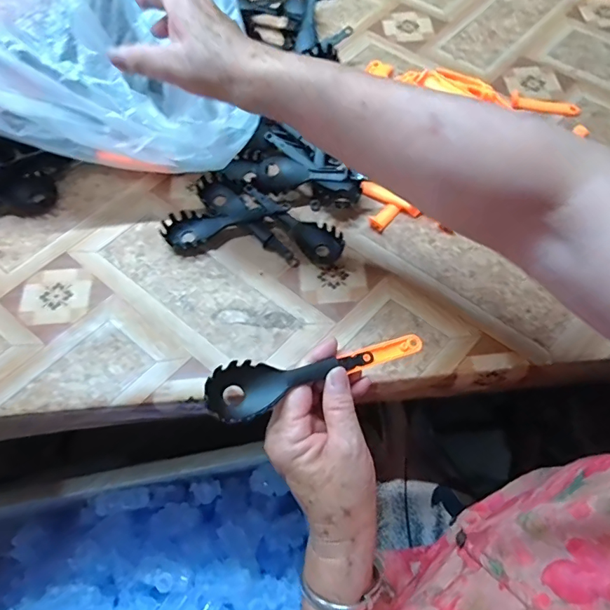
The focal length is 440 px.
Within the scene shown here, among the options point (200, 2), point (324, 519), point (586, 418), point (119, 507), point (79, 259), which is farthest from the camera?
point (119, 507)

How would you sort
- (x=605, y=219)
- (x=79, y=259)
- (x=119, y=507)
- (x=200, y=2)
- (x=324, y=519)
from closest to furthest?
(x=605, y=219) → (x=324, y=519) → (x=200, y=2) → (x=79, y=259) → (x=119, y=507)

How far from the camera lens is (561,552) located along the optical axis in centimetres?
25.8

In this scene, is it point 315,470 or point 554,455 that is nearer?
point 315,470

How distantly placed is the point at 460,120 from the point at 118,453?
0.777 meters

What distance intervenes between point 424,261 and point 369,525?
0.813 feet

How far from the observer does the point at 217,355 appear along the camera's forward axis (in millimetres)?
392

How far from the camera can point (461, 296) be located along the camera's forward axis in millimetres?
413

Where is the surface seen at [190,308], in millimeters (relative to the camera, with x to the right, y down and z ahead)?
(-108, 3, 411)

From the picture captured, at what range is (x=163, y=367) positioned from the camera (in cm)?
38.7

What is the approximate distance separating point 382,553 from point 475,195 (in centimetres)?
37.3

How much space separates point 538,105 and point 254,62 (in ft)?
1.276

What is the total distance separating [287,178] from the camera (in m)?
0.440

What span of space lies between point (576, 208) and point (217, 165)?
328 mm

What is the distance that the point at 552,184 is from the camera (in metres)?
0.246

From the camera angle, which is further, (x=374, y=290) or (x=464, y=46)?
(x=464, y=46)

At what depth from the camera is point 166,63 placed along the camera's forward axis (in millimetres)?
308

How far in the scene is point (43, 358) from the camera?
0.391 m

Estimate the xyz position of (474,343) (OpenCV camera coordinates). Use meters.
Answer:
(0.154, 0.035, 0.398)

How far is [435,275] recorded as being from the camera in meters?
0.424

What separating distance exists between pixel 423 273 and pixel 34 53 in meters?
0.391

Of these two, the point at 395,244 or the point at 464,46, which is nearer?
the point at 395,244

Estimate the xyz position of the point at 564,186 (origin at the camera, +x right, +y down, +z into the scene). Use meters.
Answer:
(0.144, -0.066, 0.244)
